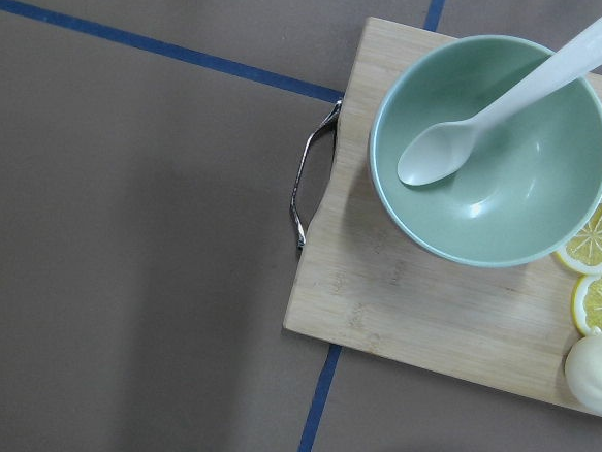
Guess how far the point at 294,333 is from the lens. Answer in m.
0.361 meters

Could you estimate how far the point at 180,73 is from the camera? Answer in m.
0.367 meters

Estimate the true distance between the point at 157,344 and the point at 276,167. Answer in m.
0.162 meters

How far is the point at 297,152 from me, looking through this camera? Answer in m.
0.363 meters

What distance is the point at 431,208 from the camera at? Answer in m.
0.326 meters

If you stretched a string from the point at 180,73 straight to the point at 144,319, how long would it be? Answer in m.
0.190 meters

